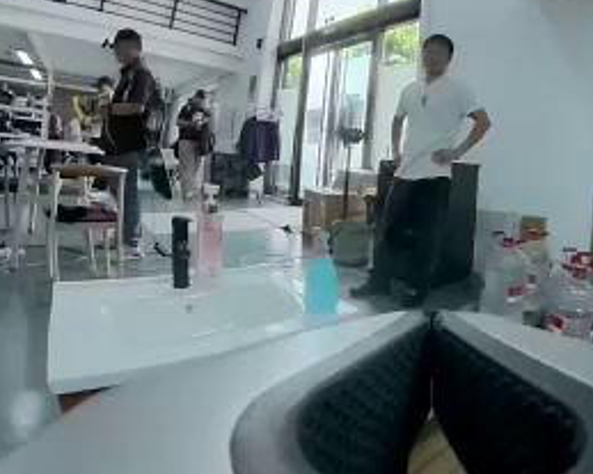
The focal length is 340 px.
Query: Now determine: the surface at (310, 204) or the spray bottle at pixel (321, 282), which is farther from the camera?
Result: the surface at (310, 204)
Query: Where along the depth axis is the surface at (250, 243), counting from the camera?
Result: 11.5 feet
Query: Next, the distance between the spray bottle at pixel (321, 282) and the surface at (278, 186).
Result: 18.6 feet
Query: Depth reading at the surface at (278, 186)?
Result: 21.0 feet
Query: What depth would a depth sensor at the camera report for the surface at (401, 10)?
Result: 11.4 feet
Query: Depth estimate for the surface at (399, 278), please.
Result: 7.4 feet
